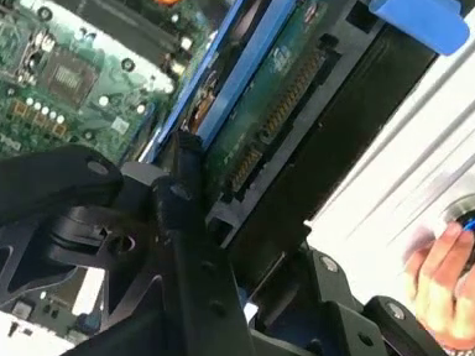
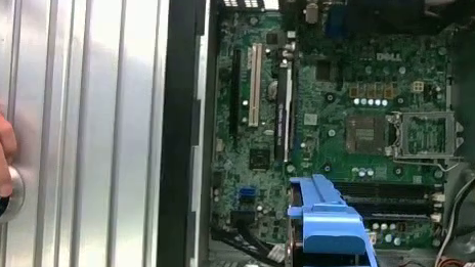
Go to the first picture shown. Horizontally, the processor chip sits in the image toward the left.
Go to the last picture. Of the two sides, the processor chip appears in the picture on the right.
